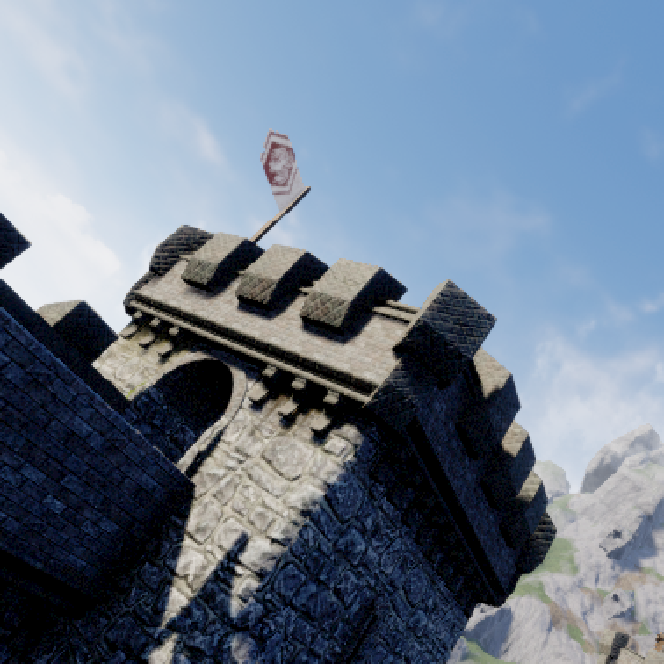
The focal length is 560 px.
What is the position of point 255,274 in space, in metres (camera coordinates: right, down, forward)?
(-1.92, -1.48, 14.76)

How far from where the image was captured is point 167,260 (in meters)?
17.9

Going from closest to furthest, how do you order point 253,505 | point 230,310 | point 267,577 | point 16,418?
point 16,418, point 267,577, point 253,505, point 230,310

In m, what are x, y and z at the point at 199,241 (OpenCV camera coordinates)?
(-4.16, -2.90, 18.35)

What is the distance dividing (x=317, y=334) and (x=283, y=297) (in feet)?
6.37

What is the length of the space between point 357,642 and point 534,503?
6.66 meters

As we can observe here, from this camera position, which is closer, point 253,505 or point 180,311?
point 253,505

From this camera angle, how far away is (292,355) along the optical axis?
12789mm

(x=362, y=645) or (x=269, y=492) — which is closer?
(x=269, y=492)

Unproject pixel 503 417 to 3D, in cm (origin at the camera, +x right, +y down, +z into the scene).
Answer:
(407, 201, 1298)

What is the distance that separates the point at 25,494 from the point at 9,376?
2.02 m

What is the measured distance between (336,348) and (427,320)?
225cm

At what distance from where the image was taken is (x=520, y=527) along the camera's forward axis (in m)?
15.8

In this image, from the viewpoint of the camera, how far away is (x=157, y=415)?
1511cm

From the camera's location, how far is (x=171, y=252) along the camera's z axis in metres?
18.0

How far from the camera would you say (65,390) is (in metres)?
9.55

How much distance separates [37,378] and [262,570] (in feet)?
16.0

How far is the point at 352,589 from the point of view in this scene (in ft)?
39.0

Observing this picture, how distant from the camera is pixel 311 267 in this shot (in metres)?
14.9

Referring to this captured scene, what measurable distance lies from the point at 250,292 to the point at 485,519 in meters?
8.67

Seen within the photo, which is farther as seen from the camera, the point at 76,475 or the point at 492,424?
the point at 492,424

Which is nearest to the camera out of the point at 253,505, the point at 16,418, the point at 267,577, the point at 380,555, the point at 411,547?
the point at 16,418

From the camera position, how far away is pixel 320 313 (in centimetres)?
1292
